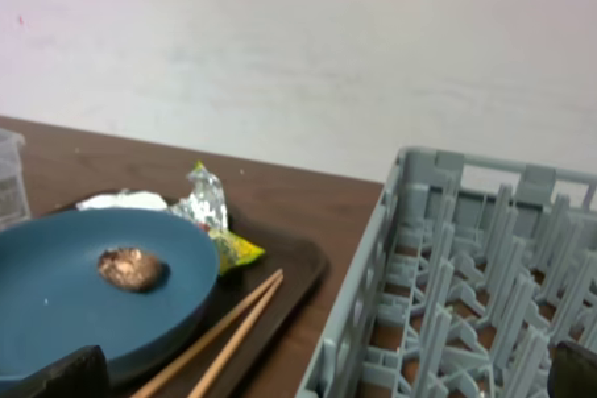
how far till the fingertips are even with the blue plate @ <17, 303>
=> 20.8 cm
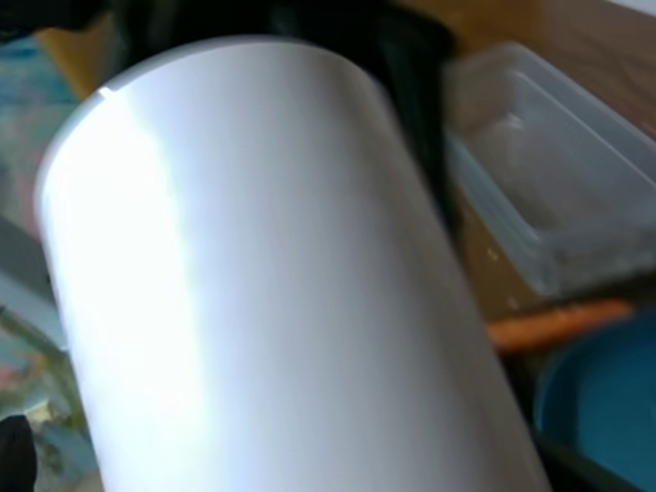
how far till the fingertips are even with the carrot @ <535, 331>
=> 30.1 cm
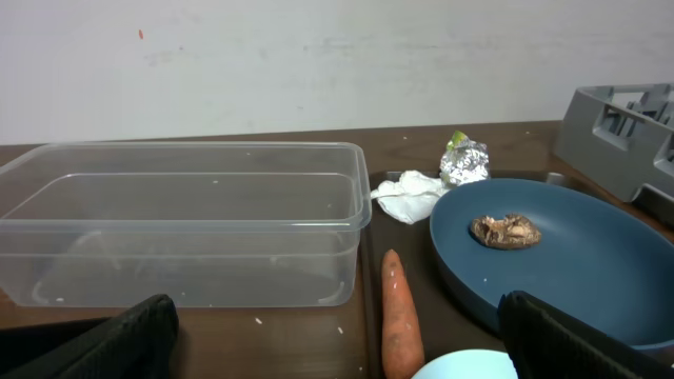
how far till the fingertips are even with the blue plate @ <597, 267>
=> 18.3 cm
